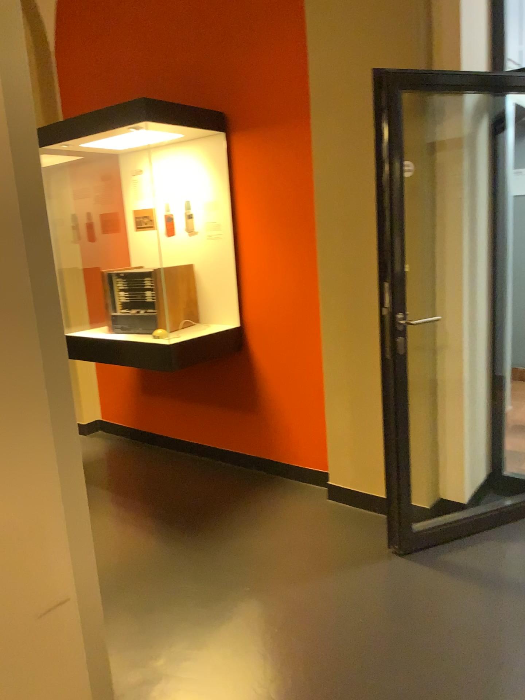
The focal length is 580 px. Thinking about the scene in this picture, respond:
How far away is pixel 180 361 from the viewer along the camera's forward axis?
3127 mm

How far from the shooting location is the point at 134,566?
2578mm

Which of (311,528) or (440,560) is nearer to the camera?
(440,560)

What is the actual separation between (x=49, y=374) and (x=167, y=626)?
1493mm

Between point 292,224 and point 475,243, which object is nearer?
point 475,243

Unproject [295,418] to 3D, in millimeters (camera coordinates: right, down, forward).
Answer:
(196, 437, 3338)

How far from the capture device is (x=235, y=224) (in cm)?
333

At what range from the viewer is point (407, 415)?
2520 mm

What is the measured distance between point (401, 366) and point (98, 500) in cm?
188

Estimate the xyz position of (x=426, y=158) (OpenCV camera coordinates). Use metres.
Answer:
(0.73, -0.81, 2.55)

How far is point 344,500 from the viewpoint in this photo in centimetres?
306

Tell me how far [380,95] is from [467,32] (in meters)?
0.57

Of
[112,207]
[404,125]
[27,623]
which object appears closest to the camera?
[27,623]

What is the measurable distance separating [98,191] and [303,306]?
6.05 ft

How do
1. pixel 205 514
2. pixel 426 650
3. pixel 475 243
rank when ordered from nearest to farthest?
1. pixel 426 650
2. pixel 475 243
3. pixel 205 514

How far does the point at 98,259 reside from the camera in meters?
4.16

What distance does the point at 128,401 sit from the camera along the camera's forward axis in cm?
426

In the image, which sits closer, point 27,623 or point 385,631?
point 27,623

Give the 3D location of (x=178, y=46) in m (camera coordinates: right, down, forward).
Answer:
(-0.48, -1.71, 3.36)

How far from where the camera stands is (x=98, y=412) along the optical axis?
4605 mm

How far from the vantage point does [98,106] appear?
381 cm

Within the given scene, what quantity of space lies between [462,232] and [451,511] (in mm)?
1292

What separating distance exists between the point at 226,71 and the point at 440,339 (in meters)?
1.85
